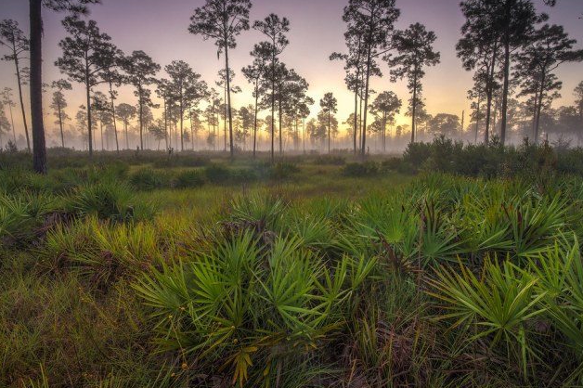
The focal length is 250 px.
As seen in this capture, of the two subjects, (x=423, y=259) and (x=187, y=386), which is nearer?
(x=187, y=386)

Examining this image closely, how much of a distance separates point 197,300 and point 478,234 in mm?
2461

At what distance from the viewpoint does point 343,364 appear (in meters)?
1.80

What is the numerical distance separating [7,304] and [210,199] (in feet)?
17.0

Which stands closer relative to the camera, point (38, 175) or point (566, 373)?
point (566, 373)

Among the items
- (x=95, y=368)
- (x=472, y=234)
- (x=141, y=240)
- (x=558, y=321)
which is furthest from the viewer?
(x=141, y=240)

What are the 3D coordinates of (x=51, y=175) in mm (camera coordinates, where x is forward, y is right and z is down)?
(10337, -9738, -738)

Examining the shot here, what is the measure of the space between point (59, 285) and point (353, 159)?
95.4 ft

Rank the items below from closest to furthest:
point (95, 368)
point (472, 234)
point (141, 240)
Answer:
1. point (95, 368)
2. point (472, 234)
3. point (141, 240)

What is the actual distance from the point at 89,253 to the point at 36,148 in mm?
10646

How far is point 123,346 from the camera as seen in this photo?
78.2 inches

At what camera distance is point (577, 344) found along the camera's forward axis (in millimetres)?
1379

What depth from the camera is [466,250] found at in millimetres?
2219

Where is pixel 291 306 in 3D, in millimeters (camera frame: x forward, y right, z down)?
(1682, 3, 741)

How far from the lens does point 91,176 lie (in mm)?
6895

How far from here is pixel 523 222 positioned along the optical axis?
224cm

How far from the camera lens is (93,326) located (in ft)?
6.88

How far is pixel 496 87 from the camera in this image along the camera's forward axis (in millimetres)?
22960

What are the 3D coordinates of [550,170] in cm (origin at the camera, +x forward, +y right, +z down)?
(724, 735, -68)

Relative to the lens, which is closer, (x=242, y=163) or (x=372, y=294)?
(x=372, y=294)

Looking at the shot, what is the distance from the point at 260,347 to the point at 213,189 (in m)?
8.73

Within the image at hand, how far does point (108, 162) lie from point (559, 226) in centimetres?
2247

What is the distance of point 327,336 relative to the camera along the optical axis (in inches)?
74.7
